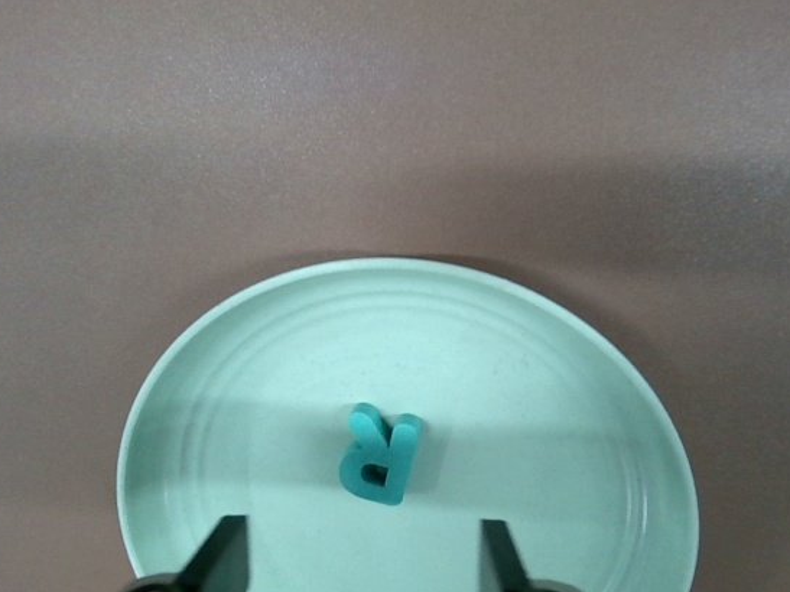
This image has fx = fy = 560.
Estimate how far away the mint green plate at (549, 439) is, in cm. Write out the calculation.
Real size ≈ 18.8 cm
Opposite edges: (119, 473), (689, 473)
Size in pixels = 689 − 119 = 570 px
Distance = focal length × real size / size in pixels = 560 × 18.8 / 570 = 18.5 cm
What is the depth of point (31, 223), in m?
0.20
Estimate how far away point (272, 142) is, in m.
0.18
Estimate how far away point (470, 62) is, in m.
0.17
